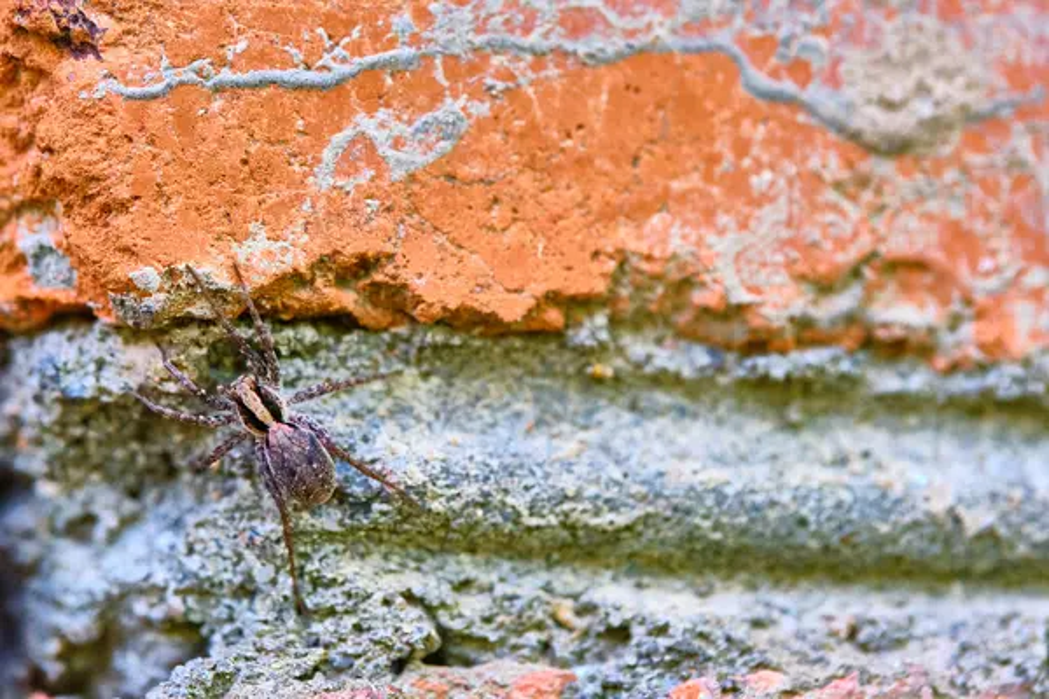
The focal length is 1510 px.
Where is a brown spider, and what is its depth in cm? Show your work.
Location: (271, 425)
Edges: (187, 268), (303, 610)
Span in pixels = sqrt((303 - 187)^2 + (610 - 268)^2) = 361 px
Physical span ≈ 2.8 cm
Distance from the camera = focal length * physical span / span in pixels = 1510 * 2.8 / 361 = 11.7 cm
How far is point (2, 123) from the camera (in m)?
0.12
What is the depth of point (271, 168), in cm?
11.4
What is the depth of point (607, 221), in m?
0.12
